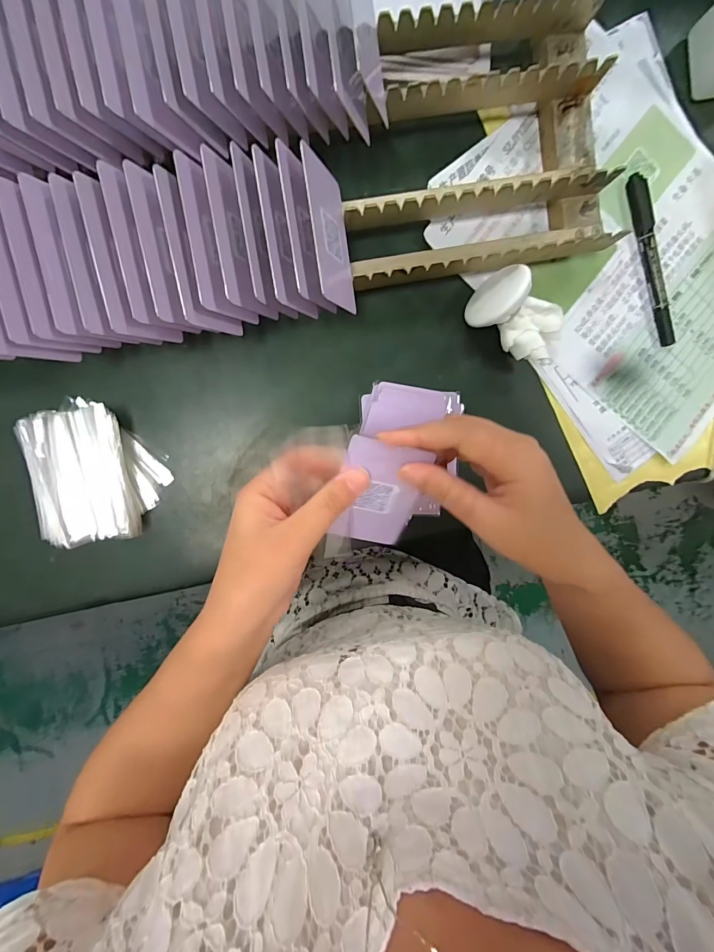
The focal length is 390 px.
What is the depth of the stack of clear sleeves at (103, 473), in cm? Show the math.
Edges: (79, 397), (115, 538)
Physical span ≈ 11.2 cm
Span in the image = √((115 − 79)² + (538 − 397)²) = 146 px
Depth = focal length × physical span / span in the image = 390 × 11.2 / 146 = 29.9 cm
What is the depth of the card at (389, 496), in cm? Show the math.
Edges: (394, 446), (370, 542)
Physical span ≈ 6.5 cm
Span in the image = √((394 − 370)² + (542 − 446)²) = 99 px
Depth = focal length × physical span / span in the image = 390 × 6.5 / 99 = 25.6 cm
